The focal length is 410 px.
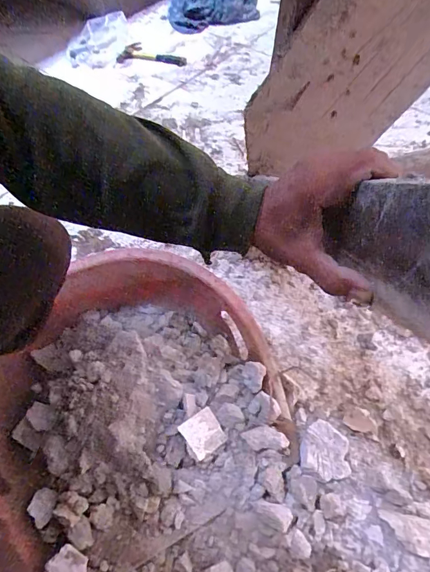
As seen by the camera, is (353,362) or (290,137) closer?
(290,137)

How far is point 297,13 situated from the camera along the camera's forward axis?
0.418m

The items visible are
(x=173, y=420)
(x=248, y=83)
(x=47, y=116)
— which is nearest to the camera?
(x=47, y=116)

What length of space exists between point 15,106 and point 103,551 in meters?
0.538

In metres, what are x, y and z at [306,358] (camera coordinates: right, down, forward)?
(0.155, 0.124, 0.687)

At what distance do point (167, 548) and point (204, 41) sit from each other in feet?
4.291

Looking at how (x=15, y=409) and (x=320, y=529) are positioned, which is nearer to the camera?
(x=320, y=529)

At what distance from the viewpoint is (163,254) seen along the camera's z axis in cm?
63.0

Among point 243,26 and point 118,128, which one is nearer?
point 118,128

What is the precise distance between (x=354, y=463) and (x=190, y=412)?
250 mm

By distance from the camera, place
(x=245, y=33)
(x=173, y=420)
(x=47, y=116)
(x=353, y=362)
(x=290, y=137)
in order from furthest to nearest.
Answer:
(x=245, y=33), (x=353, y=362), (x=173, y=420), (x=290, y=137), (x=47, y=116)

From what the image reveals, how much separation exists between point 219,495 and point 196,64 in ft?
3.868

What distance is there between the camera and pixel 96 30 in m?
1.335

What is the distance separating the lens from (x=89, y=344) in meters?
0.636

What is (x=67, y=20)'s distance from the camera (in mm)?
1334

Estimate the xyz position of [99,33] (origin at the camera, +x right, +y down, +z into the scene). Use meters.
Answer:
(-0.377, -0.827, 1.330)

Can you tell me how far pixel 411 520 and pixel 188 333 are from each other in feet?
1.338

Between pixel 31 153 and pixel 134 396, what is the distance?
0.339m

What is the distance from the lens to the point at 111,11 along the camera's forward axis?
4.277 feet

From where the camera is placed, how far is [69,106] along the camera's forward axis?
0.331 metres

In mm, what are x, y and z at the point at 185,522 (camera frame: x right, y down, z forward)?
(-39, 317, 545)

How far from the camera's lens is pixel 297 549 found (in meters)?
0.507

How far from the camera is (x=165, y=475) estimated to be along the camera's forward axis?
0.564m
